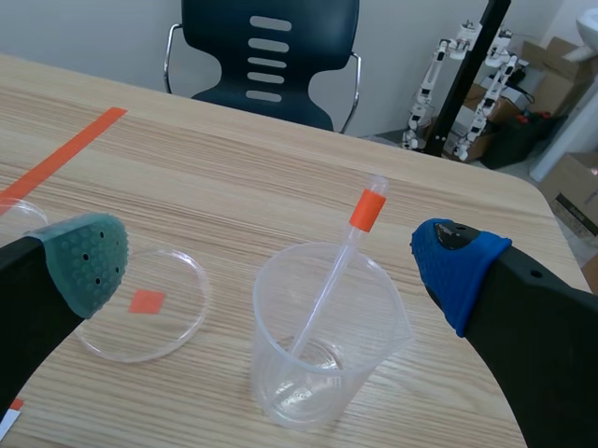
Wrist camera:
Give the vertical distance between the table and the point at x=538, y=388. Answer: 179 millimeters
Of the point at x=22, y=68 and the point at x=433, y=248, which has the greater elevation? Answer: The point at x=433, y=248
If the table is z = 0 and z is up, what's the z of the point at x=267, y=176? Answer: 0 millimeters
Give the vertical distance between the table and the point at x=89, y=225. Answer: 172 millimeters
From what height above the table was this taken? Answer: 245 millimeters
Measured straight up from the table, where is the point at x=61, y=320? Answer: 158 millimeters
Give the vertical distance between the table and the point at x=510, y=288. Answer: 188 millimeters
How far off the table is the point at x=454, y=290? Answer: 172 millimeters
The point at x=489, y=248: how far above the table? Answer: 188 millimeters
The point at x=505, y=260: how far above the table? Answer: 190 millimeters
